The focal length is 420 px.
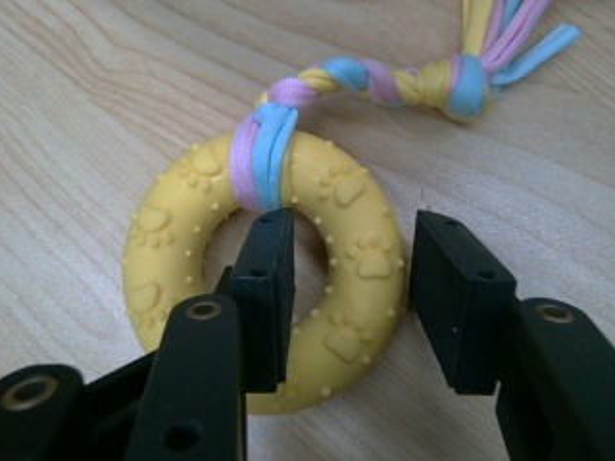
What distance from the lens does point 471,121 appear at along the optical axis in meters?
0.12

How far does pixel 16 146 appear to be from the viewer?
0.423 feet

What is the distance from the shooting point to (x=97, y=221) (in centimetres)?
12.2

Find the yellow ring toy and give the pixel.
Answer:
(348, 289)

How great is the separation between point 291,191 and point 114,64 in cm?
8.2

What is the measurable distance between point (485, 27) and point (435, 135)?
0.105 ft

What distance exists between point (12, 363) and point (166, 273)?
0.206 ft

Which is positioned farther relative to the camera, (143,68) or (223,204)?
(143,68)

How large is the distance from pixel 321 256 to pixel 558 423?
0.225 feet

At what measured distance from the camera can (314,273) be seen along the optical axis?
11.0 centimetres

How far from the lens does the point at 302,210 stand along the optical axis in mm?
92

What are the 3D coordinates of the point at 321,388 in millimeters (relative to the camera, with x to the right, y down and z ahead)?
(3, 32, 83)

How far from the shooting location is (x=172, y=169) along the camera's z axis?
106mm

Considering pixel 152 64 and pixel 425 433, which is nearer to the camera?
pixel 425 433

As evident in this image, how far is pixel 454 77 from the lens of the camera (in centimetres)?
10.2

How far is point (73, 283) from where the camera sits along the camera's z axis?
0.391 feet

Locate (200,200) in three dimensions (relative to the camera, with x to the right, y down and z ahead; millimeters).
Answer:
(-26, -7, 102)
